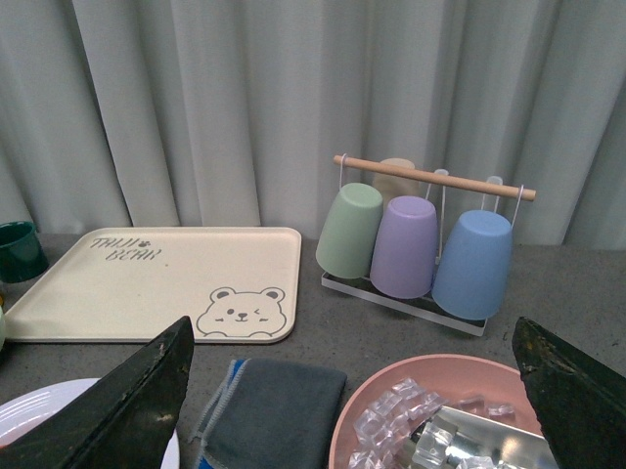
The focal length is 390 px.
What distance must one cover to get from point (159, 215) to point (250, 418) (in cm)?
43.4

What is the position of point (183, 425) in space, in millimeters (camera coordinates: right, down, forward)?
(-128, 184, 381)

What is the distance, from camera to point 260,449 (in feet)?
1.13

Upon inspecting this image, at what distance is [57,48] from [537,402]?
678mm

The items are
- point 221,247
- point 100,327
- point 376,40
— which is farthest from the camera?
point 221,247

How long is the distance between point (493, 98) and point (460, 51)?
8.5 cm

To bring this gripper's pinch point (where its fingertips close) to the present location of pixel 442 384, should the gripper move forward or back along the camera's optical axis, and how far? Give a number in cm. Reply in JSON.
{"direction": "forward", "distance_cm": 23.4}

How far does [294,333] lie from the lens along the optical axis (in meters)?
0.49

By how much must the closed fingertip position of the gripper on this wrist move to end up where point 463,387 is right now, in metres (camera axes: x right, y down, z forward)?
(0.121, 0.105, 0.233)

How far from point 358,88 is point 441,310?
1.108 ft

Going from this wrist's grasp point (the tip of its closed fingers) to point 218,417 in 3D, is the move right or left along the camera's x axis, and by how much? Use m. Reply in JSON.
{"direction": "left", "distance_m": 0.100}

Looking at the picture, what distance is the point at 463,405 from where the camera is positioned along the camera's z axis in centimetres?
32.1

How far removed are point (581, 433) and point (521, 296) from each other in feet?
1.76

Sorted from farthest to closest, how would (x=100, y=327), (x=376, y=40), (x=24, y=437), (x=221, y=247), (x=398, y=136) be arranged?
(x=221, y=247) → (x=398, y=136) → (x=376, y=40) → (x=100, y=327) → (x=24, y=437)

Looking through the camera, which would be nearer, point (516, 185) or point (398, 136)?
point (398, 136)

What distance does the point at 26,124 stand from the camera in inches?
23.97

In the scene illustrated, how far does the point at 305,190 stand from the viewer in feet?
2.14

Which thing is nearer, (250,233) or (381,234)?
(381,234)

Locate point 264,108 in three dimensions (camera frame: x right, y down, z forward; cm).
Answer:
(-7.5, -20.0, 59.6)

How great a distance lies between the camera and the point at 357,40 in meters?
0.54

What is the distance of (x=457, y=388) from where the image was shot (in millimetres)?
334

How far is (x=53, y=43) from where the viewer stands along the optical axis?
53.4cm

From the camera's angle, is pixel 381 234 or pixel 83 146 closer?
pixel 381 234

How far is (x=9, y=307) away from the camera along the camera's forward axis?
0.54 metres

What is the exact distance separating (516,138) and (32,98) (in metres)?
0.74

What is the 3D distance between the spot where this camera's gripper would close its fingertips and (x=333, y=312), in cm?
43.4

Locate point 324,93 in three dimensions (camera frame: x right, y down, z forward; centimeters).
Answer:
(1.5, -21.1, 56.0)
